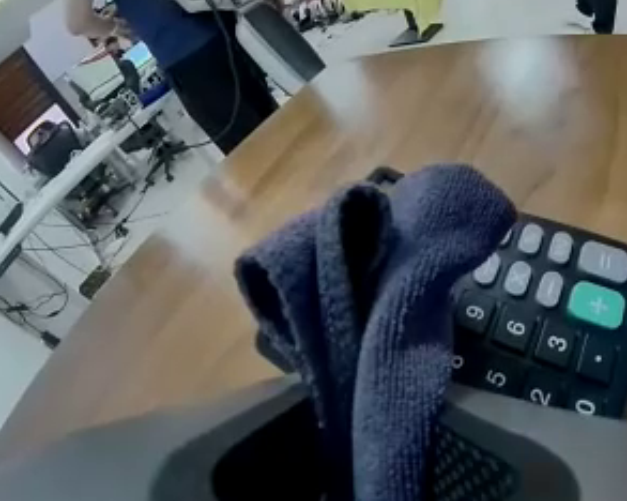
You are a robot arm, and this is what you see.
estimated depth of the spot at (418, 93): 32 centimetres
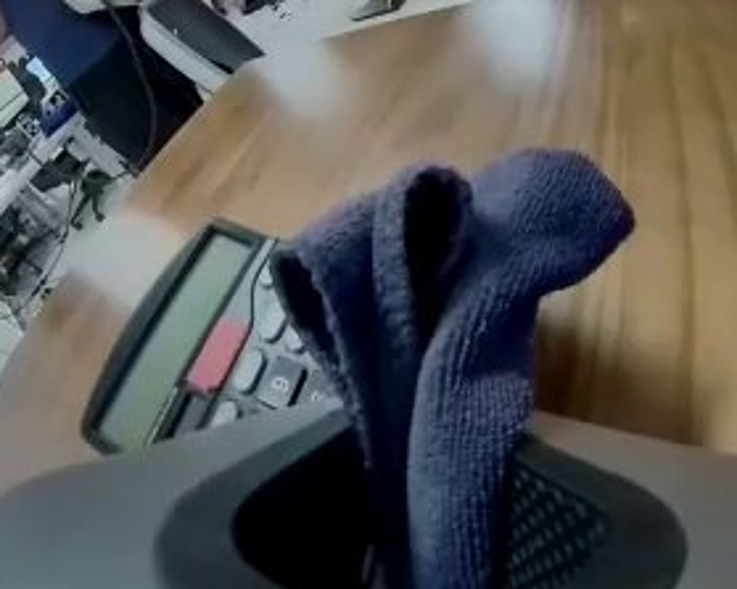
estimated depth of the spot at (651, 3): 19 centimetres
